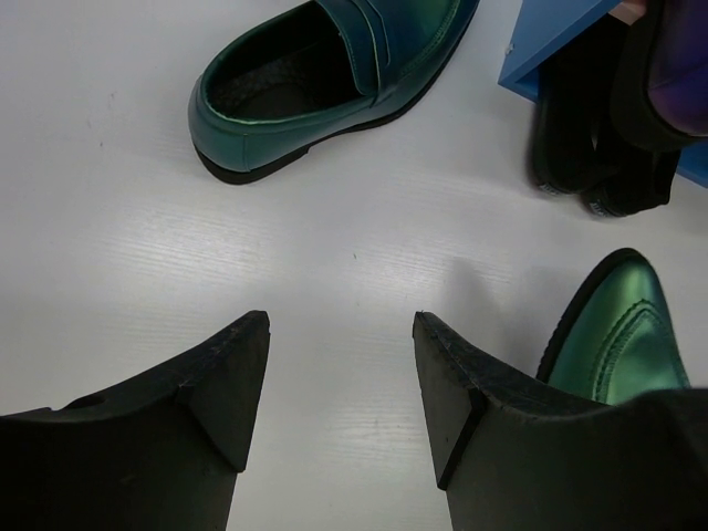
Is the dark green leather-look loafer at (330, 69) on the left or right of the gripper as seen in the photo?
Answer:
left
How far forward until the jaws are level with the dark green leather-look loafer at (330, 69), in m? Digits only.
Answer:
0.273
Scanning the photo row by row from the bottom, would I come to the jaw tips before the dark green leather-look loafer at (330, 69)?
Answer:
yes
